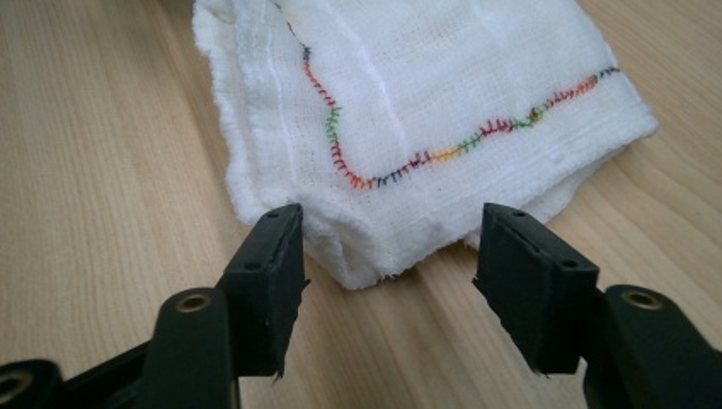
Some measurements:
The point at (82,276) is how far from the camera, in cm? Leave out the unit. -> 12.3
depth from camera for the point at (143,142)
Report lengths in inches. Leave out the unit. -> 5.8
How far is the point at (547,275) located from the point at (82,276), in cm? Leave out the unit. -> 14.0
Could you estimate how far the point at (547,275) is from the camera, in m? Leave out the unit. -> 0.069
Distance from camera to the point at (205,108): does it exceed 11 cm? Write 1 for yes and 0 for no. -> 1
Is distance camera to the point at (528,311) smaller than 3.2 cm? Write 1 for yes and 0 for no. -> 0
